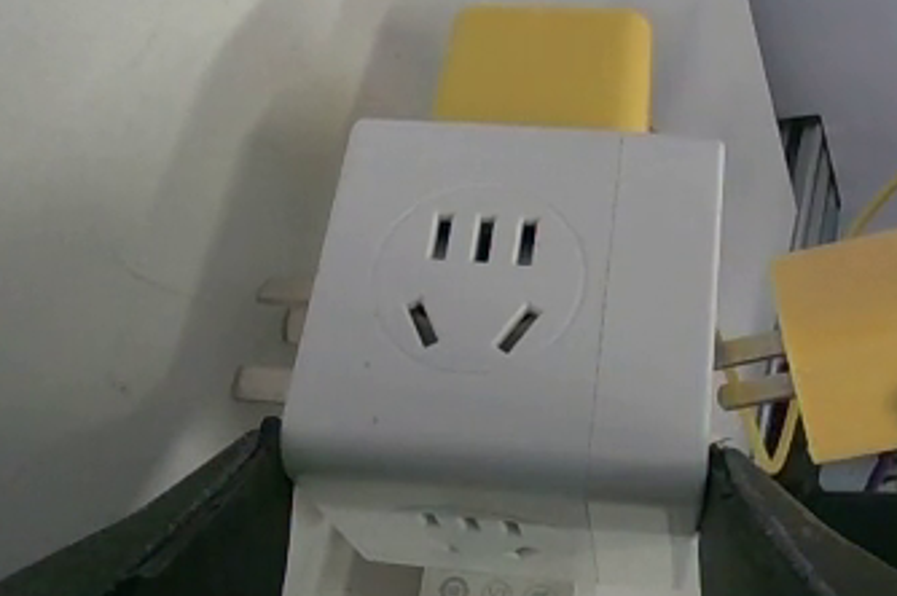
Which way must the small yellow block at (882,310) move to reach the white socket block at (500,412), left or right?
left
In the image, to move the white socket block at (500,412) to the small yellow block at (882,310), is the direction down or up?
up
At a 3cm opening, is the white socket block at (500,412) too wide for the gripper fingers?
yes
